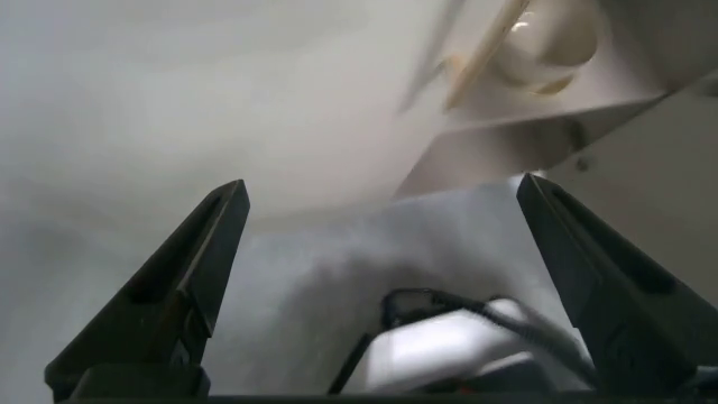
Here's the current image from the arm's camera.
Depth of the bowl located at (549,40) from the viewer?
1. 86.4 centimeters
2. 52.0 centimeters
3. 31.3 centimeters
2. 52.0 centimeters
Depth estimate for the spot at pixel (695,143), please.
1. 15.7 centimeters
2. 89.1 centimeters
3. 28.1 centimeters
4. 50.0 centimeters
4. 50.0 centimeters
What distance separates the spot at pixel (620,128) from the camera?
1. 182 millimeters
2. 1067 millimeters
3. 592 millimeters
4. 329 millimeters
3. 592 millimeters
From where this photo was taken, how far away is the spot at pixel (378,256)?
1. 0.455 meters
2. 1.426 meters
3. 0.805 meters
3. 0.805 meters
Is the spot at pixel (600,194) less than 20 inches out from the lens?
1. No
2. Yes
1. No
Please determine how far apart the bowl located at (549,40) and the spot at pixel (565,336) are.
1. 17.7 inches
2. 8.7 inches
1. 17.7 inches
